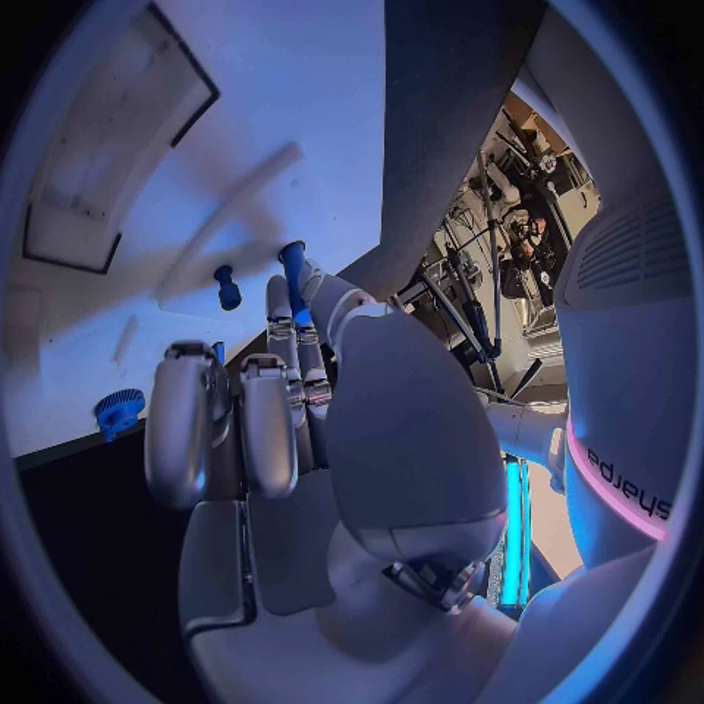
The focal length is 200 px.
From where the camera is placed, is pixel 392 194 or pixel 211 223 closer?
pixel 211 223

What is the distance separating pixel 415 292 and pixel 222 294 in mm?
1395

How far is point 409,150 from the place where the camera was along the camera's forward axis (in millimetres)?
117

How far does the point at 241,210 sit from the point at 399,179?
13.3 centimetres

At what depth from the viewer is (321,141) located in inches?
3.12

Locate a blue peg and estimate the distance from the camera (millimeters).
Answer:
(292,273), 128 millimeters

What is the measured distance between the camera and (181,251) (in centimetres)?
7.8

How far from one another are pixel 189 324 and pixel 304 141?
0.133 meters

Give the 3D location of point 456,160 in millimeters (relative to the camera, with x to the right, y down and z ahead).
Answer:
(114, -158, 149)

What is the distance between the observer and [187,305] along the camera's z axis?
10.9cm

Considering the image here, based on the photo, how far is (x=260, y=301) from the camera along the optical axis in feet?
0.575

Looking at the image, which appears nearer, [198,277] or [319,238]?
[198,277]

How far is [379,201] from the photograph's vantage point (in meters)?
0.156

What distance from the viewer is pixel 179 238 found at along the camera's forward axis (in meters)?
0.072

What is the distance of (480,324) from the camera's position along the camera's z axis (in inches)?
23.09

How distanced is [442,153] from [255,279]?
0.186m

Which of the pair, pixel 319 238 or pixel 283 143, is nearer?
pixel 283 143

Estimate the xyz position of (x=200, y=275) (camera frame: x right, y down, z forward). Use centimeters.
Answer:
(-8.8, -3.7, 9.7)
